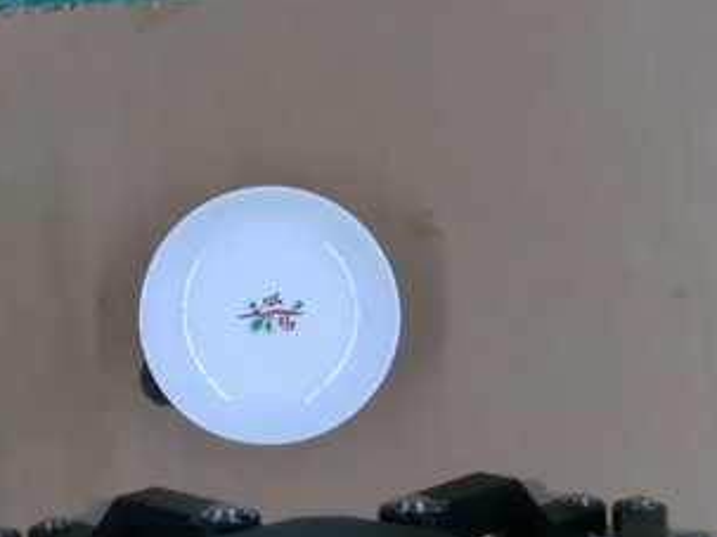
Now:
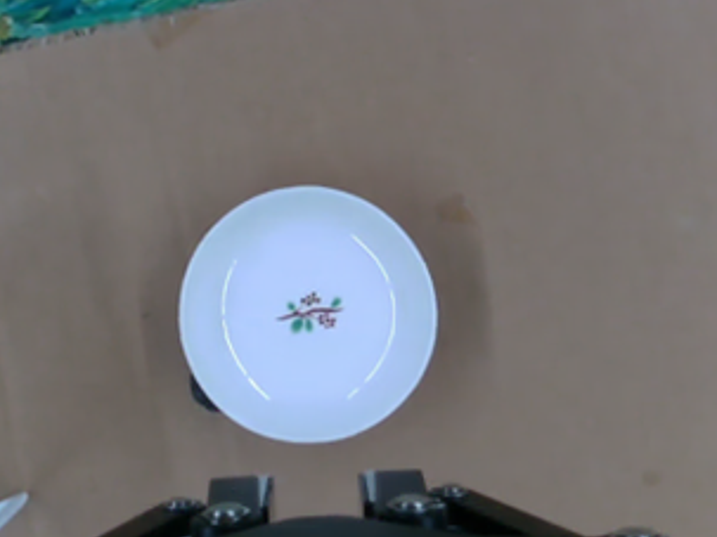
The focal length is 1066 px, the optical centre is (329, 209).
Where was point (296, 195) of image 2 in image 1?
[269, 194]
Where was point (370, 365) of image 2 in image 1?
[327, 371]
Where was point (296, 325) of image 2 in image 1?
[256, 324]
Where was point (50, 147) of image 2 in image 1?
[17, 122]
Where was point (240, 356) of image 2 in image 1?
[197, 351]
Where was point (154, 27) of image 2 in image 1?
[138, 10]
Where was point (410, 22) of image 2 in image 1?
[396, 34]
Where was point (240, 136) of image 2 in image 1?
[215, 129]
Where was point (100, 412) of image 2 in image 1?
[44, 398]
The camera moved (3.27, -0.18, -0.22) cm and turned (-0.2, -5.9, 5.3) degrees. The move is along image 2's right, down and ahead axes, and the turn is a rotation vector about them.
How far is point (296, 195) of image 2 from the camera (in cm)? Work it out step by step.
Same point in image 1: (269, 194)
Lens distortion: small
With the camera's turn undone = (269, 194) rotated by (0.2, 5.9, -5.3) degrees = (377, 191)
Disparity in x = 377 - 296 = 81 px
Pixels from centre = 377 - 329 = 48 px
Depth = (focal length × move right - pixels from centre × move ahead) / disparity = (1066 × 3.27 - 48 × (-0.22)) / 81 = (3485.82 - (-10.56)) / 81 = 3496.38 / 81 = 43.2 cm
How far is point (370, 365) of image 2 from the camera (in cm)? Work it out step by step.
Same point in image 1: (327, 371)
Lens distortion: small
With the camera's turn undone = (327, 371) rotated by (0.2, 5.9, -5.3) degrees = (452, 363)
Disparity in x = 452 - 370 = 82 px
Pixels from centre = 452 - 329 = 123 px
Depth = (focal length × move right - pixels from centre × move ahead) / disparity = (1066 × 3.27 - 123 × (-0.22)) / 82 = (3485.82 - (-27.06)) / 82 = 3512.88 / 82 = 42.8 cm
